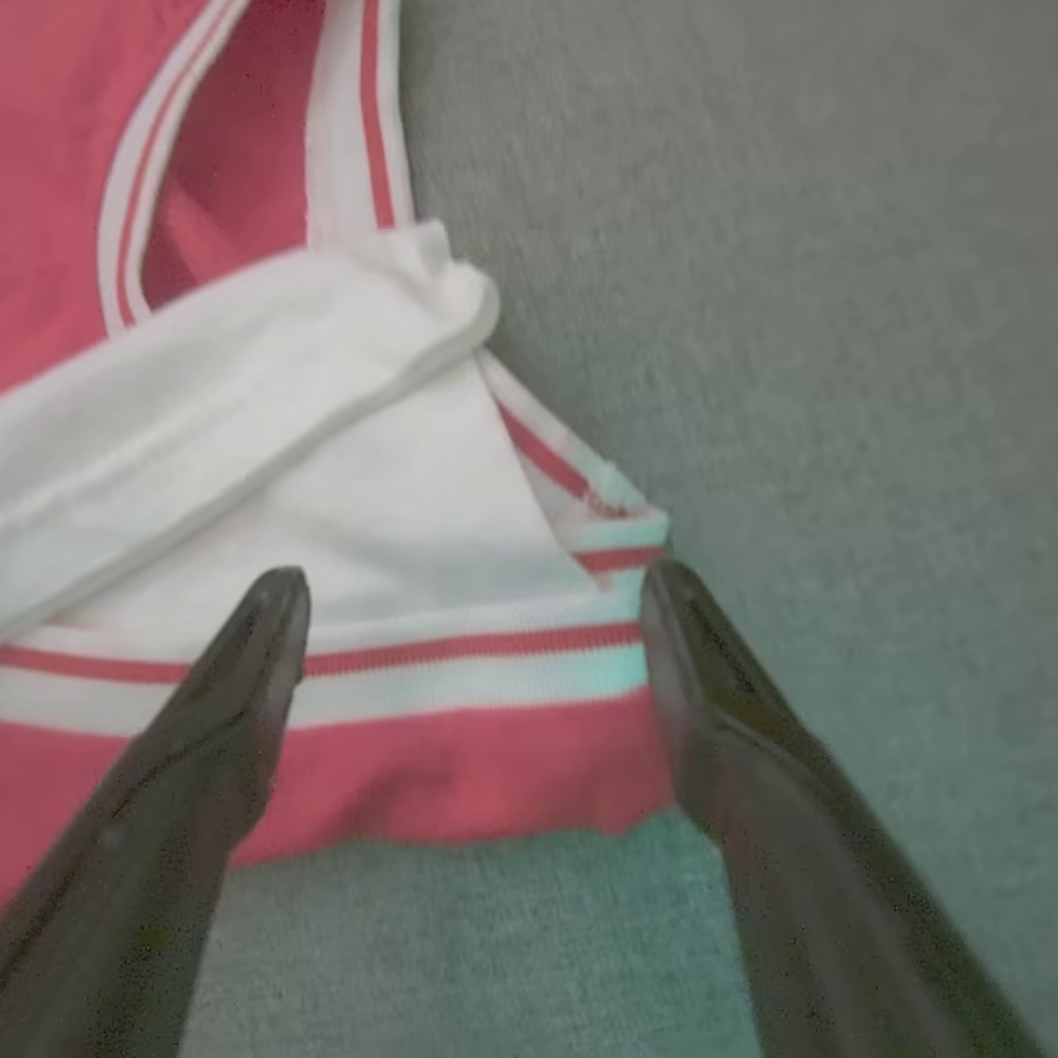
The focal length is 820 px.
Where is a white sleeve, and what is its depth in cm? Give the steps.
Position in the image: (109, 475)
Endpoints: (59, 367), (160, 557)
Size in the image = sqrt((160 - 59)^2 + (557 - 367)^2) = 215 px
Actual size: about 3.7 cm
Depth = focal length * actual size / size in the image = 820 * 3.7 / 215 = 14.1 cm
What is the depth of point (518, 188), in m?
0.163
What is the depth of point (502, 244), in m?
0.160
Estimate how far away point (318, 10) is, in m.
0.178
